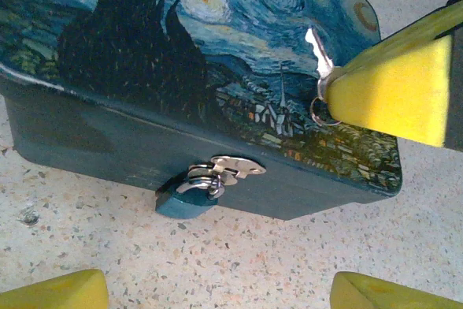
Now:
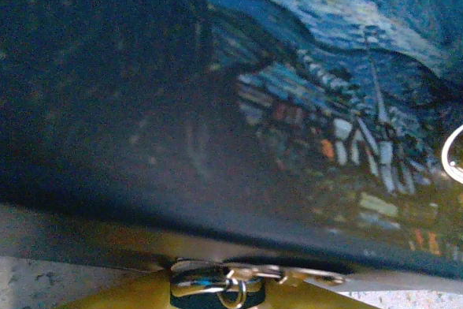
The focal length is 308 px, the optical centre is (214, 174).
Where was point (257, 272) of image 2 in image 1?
[226, 166]
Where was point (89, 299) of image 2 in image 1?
on the gripper
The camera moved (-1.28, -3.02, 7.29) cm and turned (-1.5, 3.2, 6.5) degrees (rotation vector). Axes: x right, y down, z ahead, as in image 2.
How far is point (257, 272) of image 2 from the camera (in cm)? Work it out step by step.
Match in image 1: (226, 166)
Lens distortion: small
Without the rotation = (226, 166) rotated by (1.5, -3.2, -6.5) degrees = (207, 158)
Disparity in y = 158 - 272 = -114 px
Pixels from centre = 158 - 174 = -16 px
Depth = (focal length * move down - pixels from centre * move ahead) / disparity = (308 * (-3.02) - (-16) * 7.29) / (-114) = (-930.16 - (-116.64)) / (-114) = -813.52 / (-114) = 7.1 cm
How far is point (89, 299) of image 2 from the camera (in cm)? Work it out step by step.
Match in image 1: it moves with the camera, so can't triangulate
Estimated depth ≈ 7.1 cm
